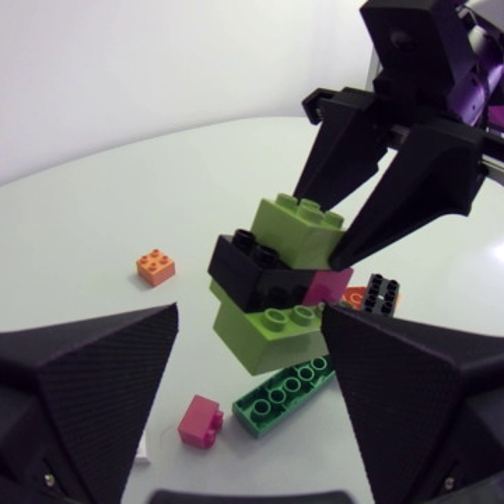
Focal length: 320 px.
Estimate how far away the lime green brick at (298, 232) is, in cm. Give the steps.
Actual size ≈ 3.5 cm
Endpoints: (257, 214), (334, 248)
Size in the image = sqrt((334 - 257)^2 + (248 - 214)^2) = 84 px
Depth = focal length * actual size / size in the image = 320 * 3.5 / 84 = 13.3 cm
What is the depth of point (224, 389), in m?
0.240
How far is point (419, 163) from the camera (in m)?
0.119
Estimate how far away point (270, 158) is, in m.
0.642
